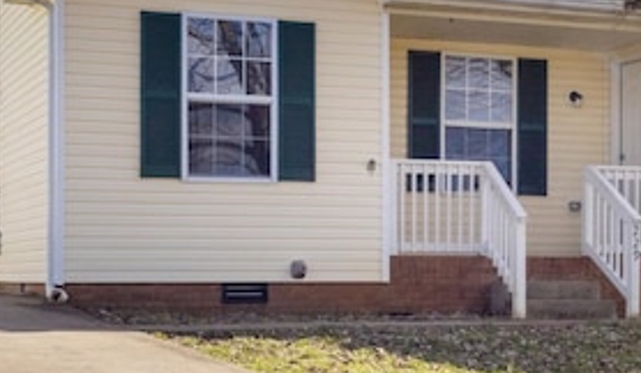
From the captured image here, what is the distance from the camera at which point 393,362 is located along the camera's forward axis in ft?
33.2

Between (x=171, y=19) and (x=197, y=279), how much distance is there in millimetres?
2408

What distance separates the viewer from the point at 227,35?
13334mm

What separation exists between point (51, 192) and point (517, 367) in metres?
4.87

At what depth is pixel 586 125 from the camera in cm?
1583

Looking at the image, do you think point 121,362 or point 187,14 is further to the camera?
point 187,14

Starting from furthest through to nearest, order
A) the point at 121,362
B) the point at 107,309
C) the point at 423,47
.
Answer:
the point at 423,47 > the point at 107,309 > the point at 121,362

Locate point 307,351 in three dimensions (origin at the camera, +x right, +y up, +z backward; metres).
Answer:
(-0.09, -1.20, -10.42)

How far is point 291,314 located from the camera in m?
13.3

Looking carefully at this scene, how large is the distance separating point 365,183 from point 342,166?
0.94ft

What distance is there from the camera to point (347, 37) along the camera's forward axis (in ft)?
44.8

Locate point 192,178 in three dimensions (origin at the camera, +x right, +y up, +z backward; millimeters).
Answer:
(-1167, 79, -13217)

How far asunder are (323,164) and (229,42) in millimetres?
1464

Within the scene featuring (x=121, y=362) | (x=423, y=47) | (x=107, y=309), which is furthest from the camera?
(x=423, y=47)

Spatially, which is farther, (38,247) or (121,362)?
(38,247)

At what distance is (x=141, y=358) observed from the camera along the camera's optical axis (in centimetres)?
954

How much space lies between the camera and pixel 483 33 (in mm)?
14946

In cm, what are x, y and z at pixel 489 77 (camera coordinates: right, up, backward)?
(188, 121, -1556)

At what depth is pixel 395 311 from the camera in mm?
13825

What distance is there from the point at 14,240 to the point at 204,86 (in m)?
3.06

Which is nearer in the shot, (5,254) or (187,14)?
(187,14)

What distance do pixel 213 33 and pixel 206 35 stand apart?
68mm

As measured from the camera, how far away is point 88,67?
12949mm
